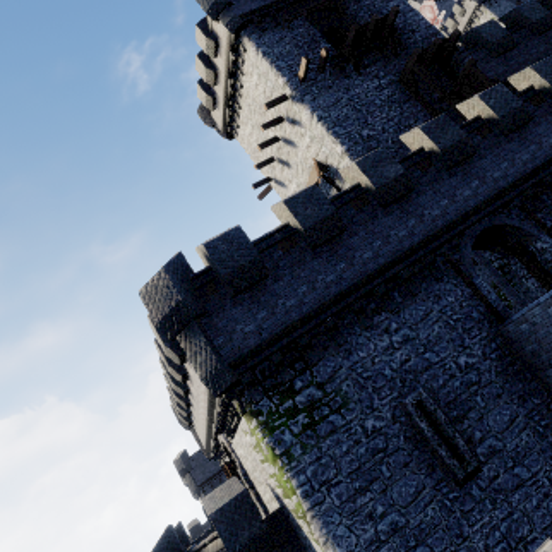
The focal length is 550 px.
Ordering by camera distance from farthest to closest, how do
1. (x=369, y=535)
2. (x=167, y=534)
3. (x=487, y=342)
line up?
(x=167, y=534) → (x=487, y=342) → (x=369, y=535)

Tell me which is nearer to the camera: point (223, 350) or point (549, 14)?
point (223, 350)

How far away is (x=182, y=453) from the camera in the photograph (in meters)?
63.2

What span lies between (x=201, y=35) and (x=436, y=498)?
25419 mm

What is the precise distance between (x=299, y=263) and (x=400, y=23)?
1901cm

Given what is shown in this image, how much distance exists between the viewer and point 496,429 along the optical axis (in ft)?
55.8

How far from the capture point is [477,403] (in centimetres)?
1722

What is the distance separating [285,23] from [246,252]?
1739 centimetres

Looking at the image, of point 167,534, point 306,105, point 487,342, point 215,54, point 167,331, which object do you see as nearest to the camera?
point 167,331

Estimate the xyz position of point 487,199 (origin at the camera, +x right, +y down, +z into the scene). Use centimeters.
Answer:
(726, -277, 1925)

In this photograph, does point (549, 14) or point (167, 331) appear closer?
point (167, 331)

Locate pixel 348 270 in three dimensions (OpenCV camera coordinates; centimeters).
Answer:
(225, -34, 1771)

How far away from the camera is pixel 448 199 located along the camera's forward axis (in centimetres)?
1911

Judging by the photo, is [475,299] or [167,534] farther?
[167,534]

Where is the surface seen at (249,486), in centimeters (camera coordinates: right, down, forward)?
(-113, 785, 2340)

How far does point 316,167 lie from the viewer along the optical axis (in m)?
27.7

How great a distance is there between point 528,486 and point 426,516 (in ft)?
9.90

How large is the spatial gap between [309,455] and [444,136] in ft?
37.7

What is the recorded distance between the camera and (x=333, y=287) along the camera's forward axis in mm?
17451

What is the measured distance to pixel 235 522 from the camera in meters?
18.4

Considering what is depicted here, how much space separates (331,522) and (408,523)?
6.53 feet

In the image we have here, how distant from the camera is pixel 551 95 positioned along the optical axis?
21.2 m

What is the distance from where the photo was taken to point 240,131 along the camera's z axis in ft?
115
